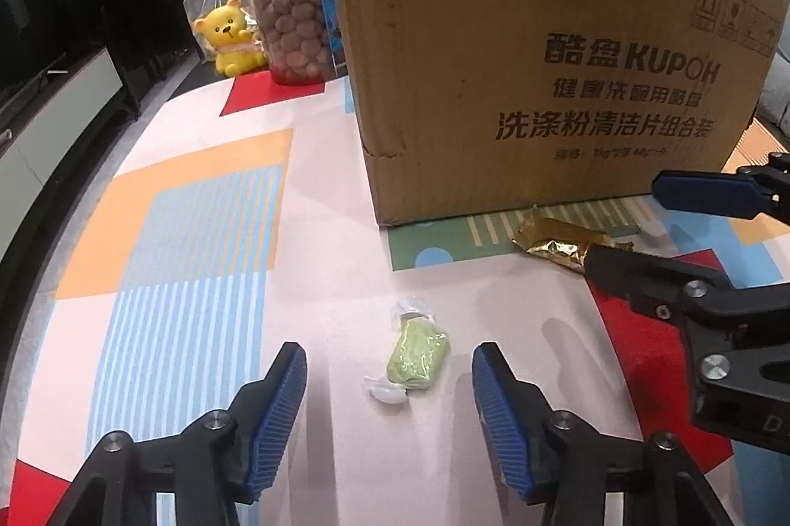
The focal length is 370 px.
Operator: If the image were rotated 180 degrees in its own plane, which side of the pale green candy at pixel <418, 357> would the yellow bear be on, right or left?
Robot: right
Operator: Would 'it's to the left of the yellow bear' be a correct hint for locating the gold-wrapped snack in this photo?
Robot: no
Operator: In a mirrored copy of this image, which would be further right, the gold-wrapped snack or the pale green candy at pixel <418, 357>?
Robot: the pale green candy
